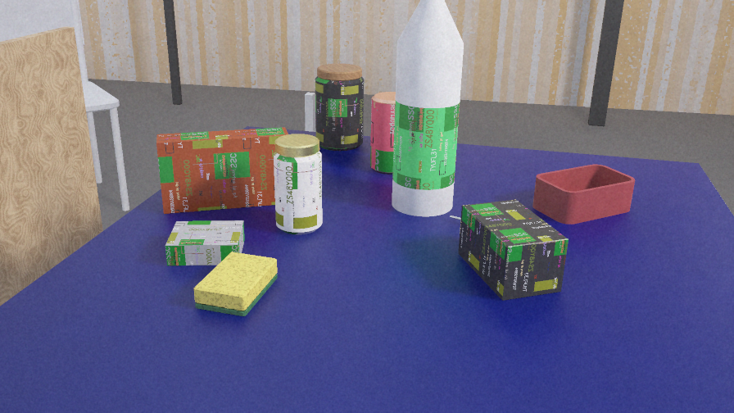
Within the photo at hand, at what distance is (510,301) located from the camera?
29.97 inches

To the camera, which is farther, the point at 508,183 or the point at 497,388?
the point at 508,183

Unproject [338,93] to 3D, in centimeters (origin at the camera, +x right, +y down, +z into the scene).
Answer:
(-4.8, -19.4, 118.7)

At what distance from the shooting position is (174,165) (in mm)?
942

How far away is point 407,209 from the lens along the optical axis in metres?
0.97

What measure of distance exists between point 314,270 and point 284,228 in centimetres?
10.8

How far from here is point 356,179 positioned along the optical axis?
1105mm

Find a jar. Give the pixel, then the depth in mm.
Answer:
(298, 183), 877 mm

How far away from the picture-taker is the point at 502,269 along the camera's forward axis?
754 millimetres

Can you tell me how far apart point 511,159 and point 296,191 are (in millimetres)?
476

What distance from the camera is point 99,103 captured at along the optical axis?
2666 mm

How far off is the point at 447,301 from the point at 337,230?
221 millimetres

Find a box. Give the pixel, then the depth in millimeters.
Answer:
(204, 242), 822 millimeters

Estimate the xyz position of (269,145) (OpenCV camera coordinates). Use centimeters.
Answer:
(-13.5, -8.5, 96.5)

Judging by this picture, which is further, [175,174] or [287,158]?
[175,174]

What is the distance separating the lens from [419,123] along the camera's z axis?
922mm

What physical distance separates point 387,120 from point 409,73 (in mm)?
189

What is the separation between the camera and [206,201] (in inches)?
38.29

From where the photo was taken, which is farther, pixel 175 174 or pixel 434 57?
pixel 175 174

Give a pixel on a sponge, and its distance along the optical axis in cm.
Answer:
(236, 283), 73.6 cm
